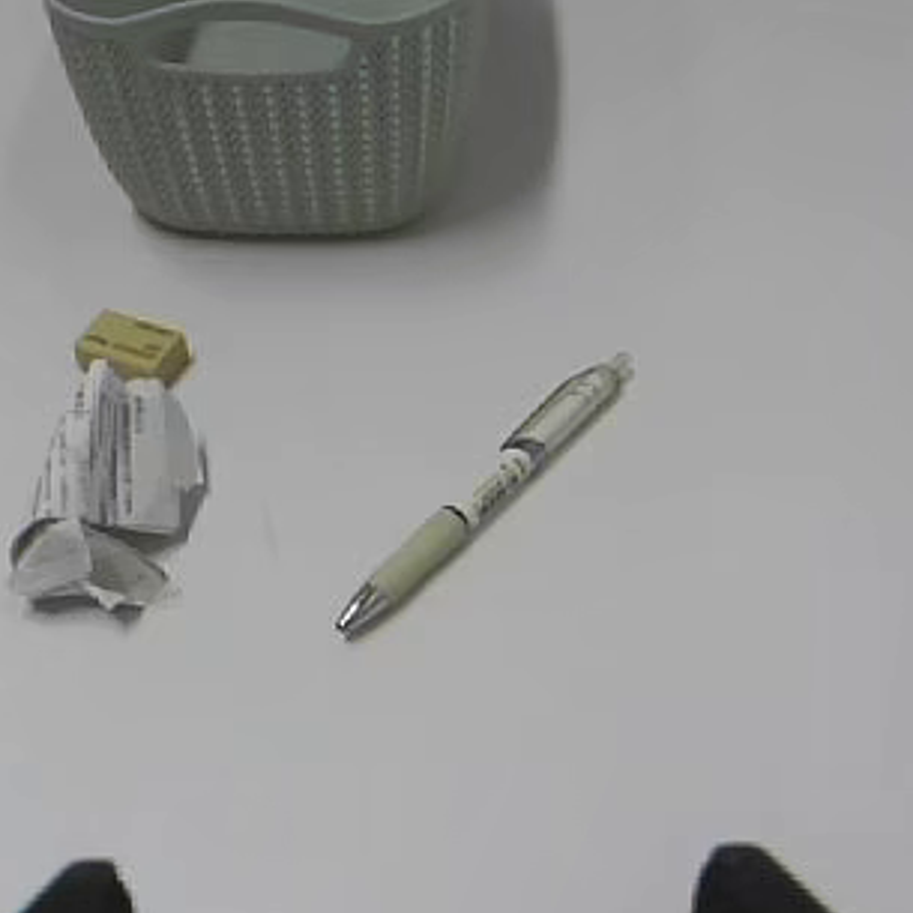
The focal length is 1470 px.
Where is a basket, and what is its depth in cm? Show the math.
Pixel: (240, 115)
Edges: (85, 116), (465, 116)
Size in pixels = 465 − 85 = 380 px
Real size ≈ 13.1 cm
Depth = focal length × real size / size in pixels = 1470 × 13.1 / 380 = 50.7 cm
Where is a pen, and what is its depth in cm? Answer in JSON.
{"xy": [588, 393], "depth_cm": 48.0}
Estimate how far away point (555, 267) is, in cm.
53.0
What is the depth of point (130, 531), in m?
0.46
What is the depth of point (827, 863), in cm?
38.1
